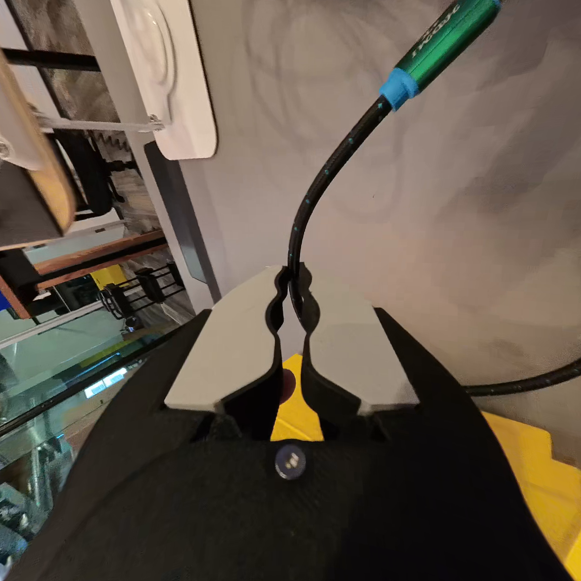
does the camera sit more than 20 cm from point <454, 163>
Reply YES or NO.
Answer:
NO
Point <44, 2>: how much farther than point <564, 46>? A rough figure will do.
Answer:
203 cm
Please tell me the depth of point <234, 252> as seen from the camera. A rough figure will do.
Answer:
38 cm
Give me the range from the camera to point <96, 35>. A rough figure will do.
Answer:
38 cm
